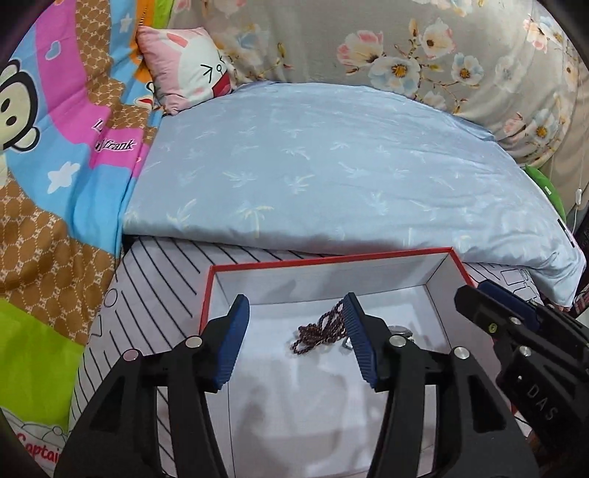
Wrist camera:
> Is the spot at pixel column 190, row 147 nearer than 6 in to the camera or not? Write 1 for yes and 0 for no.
0
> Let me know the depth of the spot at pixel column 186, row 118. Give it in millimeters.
491 mm.
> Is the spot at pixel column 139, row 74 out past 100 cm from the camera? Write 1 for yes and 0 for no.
0
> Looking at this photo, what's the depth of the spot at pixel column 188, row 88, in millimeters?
531 mm.
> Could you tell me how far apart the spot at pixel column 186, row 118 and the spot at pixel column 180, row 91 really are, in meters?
0.145 m.
